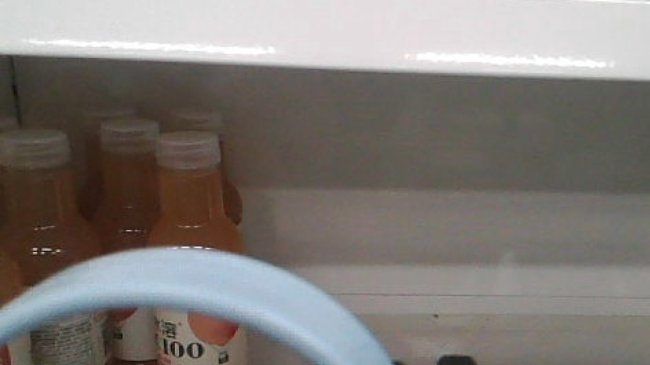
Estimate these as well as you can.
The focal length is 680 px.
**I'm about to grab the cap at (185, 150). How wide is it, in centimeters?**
2.5 cm.

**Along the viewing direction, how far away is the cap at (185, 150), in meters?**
0.449 m.

